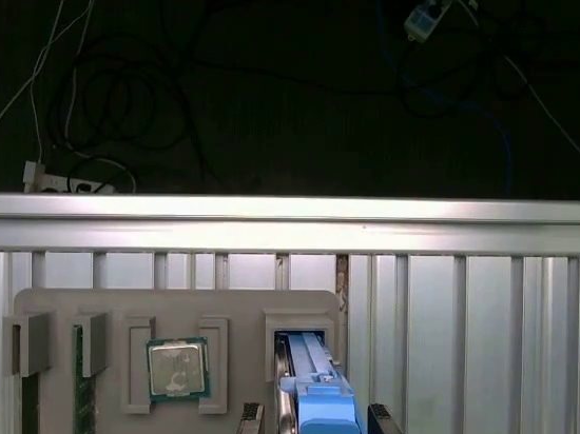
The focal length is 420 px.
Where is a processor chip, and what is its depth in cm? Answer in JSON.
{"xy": [177, 369], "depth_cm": 25.4}
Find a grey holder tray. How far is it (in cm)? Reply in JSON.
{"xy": [239, 307], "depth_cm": 26.8}
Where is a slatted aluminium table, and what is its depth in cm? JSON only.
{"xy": [482, 348], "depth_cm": 28.2}
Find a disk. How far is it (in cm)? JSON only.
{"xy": [316, 416], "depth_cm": 11.9}
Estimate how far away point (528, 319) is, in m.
0.283
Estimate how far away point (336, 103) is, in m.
1.112
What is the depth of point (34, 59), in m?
1.096
